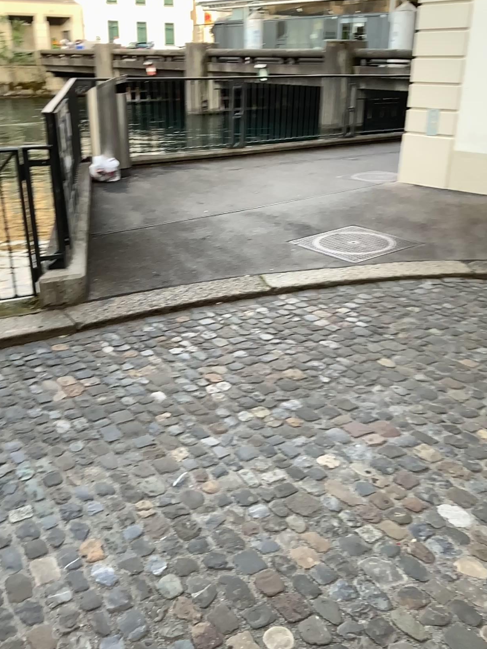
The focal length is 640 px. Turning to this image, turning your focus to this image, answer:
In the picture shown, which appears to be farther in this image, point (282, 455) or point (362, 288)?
point (362, 288)

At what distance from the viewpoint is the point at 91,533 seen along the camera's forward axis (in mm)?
2183

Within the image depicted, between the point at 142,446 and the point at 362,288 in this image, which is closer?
the point at 142,446

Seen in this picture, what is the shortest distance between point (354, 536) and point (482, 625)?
49cm

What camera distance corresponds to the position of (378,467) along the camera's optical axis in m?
2.51

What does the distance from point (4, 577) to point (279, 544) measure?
88 centimetres

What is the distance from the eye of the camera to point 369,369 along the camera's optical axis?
11.1 feet

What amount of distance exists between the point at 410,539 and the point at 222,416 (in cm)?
109

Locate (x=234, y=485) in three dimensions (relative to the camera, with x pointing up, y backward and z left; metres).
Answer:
(-0.62, -2.42, 0.03)

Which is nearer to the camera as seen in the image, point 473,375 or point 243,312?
point 473,375

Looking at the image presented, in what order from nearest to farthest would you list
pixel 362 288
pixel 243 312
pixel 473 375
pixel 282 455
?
1. pixel 282 455
2. pixel 473 375
3. pixel 243 312
4. pixel 362 288

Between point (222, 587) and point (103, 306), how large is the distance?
267cm

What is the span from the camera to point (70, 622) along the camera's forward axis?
1.81m

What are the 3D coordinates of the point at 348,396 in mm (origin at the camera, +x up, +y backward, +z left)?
(-347, -3091, -508)

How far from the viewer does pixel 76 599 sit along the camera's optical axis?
6.21 feet

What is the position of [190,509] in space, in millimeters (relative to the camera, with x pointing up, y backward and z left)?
(-670, -2290, 194)

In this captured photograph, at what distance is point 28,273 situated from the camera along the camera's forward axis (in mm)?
4436

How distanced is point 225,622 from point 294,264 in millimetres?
3496

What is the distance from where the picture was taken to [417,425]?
2.80m

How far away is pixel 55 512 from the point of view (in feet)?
7.53

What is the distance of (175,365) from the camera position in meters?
3.49

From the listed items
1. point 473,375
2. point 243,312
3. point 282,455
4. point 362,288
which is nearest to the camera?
point 282,455

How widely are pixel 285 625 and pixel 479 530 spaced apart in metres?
0.79
